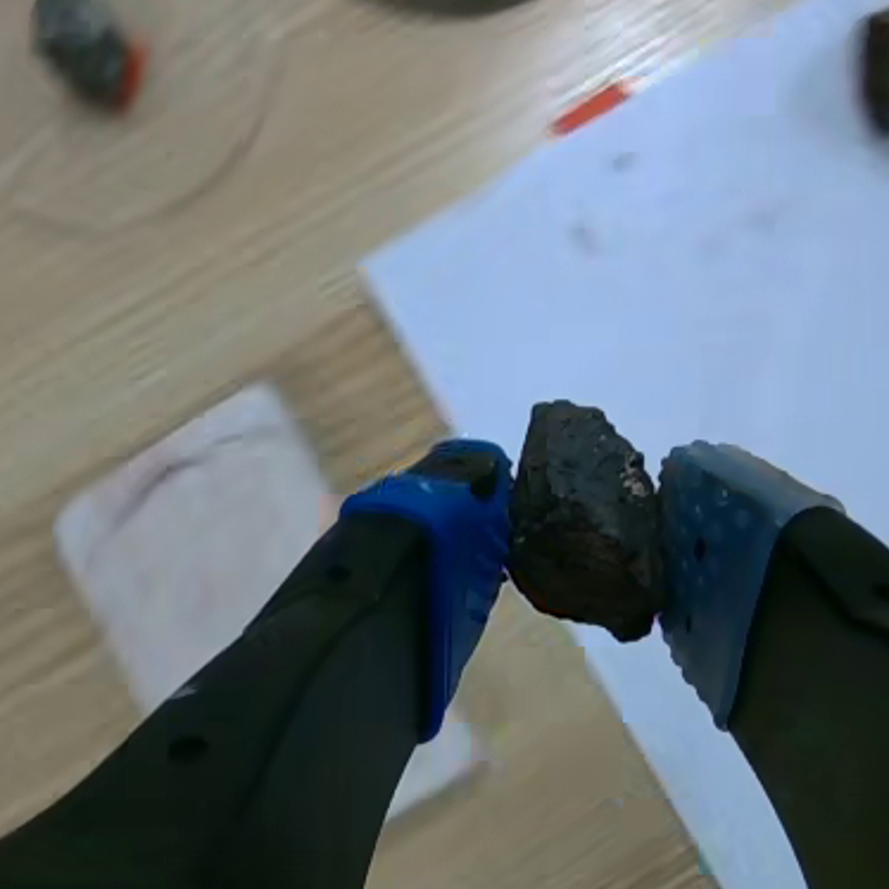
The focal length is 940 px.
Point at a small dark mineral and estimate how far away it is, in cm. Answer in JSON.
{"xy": [583, 562], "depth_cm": 12.5}
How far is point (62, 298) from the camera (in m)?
0.229
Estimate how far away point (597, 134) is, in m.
0.223
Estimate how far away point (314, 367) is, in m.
0.222
